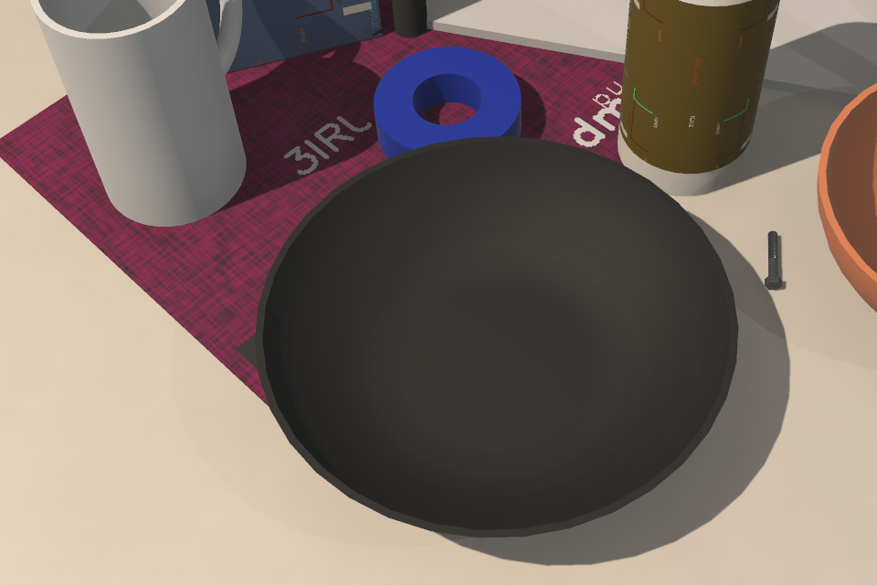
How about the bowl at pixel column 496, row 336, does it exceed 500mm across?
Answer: no
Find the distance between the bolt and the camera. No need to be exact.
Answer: roughly 553mm
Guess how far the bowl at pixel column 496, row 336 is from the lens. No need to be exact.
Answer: roughly 544mm
